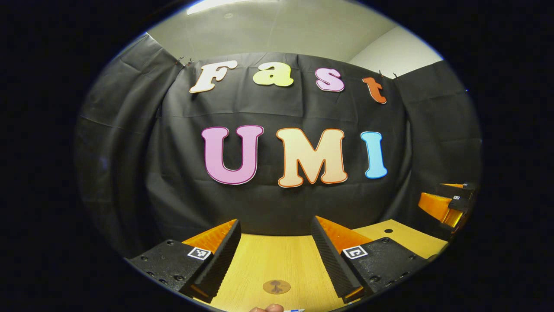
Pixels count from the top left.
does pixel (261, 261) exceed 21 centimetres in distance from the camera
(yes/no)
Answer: Yes.
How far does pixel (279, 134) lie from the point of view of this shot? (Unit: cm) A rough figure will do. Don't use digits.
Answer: Sixty-two centimetres.
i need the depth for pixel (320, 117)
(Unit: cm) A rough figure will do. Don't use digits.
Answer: Sixty-three centimetres.
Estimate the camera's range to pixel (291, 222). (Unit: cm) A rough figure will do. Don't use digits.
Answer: Sixty-two centimetres.
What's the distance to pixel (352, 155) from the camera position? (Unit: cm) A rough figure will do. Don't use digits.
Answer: Sixty centimetres.
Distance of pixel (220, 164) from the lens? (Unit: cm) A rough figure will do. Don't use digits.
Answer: Sixty-two centimetres.
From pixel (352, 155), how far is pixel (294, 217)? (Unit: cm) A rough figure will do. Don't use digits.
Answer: Forty-four centimetres.
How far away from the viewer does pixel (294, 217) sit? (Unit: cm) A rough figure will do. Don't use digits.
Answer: Sixty-one centimetres.
